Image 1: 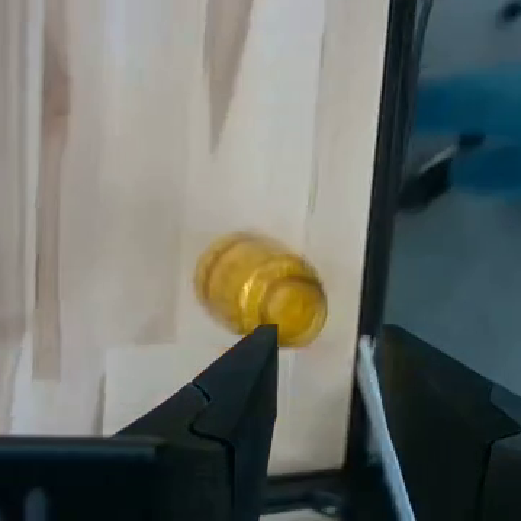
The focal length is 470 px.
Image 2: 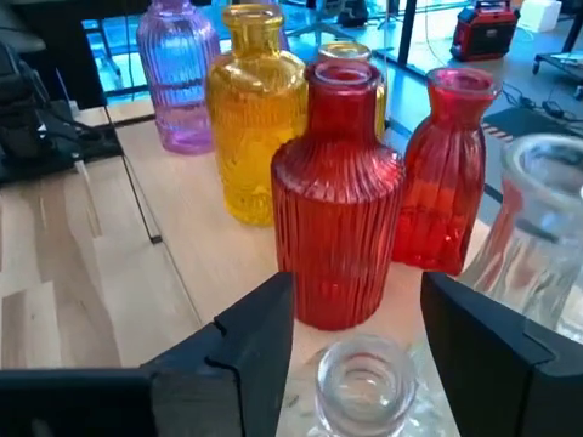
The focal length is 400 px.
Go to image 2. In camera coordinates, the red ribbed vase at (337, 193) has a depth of 15.7 centimeters.
